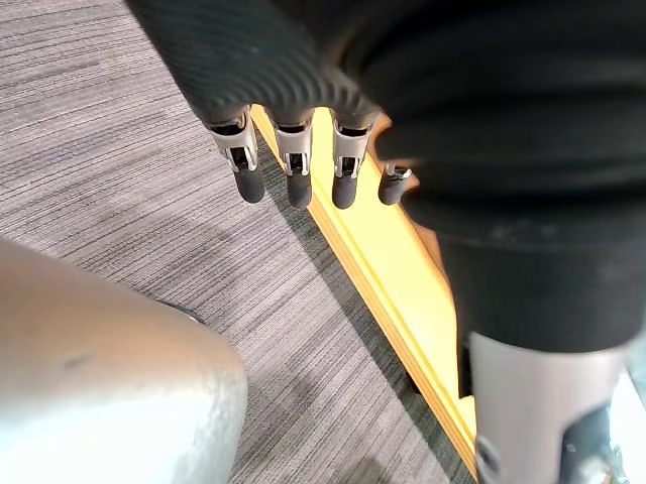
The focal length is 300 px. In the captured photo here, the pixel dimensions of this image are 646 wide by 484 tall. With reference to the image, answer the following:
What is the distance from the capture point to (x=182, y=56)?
6.8cm

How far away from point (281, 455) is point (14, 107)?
67.6 centimetres

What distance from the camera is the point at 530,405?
0.063 metres

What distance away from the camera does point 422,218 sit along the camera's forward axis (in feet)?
0.238

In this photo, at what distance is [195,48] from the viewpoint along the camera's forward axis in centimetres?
6.5

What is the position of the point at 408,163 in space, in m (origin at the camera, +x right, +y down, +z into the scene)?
(0.017, -0.020, 0.070)

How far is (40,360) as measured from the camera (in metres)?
0.109

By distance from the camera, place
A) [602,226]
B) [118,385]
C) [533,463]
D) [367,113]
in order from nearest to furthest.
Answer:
1. [602,226]
2. [533,463]
3. [367,113]
4. [118,385]

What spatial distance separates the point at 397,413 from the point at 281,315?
0.352 meters

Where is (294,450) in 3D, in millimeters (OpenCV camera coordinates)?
(-70, 352, 541)

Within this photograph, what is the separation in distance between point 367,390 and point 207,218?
0.473m

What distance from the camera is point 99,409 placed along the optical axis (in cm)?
11.5

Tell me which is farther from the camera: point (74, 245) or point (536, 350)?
point (74, 245)

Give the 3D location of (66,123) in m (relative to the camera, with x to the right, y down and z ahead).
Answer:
(-0.404, -0.194, 0.454)

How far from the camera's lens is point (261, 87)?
0.078 meters

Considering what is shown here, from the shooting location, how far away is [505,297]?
6.0 cm

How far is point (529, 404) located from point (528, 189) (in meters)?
0.045

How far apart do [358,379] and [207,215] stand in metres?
0.444

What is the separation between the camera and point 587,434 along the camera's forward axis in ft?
0.198

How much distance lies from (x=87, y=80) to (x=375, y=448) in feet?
2.773

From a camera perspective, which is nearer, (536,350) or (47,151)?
(536,350)

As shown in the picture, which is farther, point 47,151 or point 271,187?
point 271,187

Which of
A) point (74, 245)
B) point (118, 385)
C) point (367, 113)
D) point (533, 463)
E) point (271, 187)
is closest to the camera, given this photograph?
point (533, 463)
